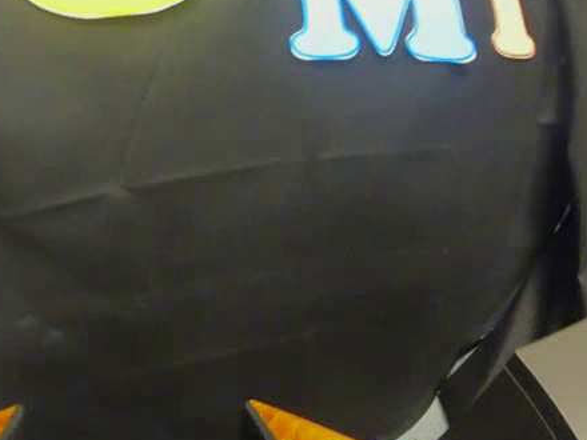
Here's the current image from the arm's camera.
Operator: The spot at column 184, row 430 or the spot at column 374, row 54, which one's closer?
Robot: the spot at column 374, row 54
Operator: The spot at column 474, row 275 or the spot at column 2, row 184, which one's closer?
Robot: the spot at column 2, row 184
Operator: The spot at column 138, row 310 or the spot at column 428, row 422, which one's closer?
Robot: the spot at column 138, row 310
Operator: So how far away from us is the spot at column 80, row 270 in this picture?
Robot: about 58.8 cm
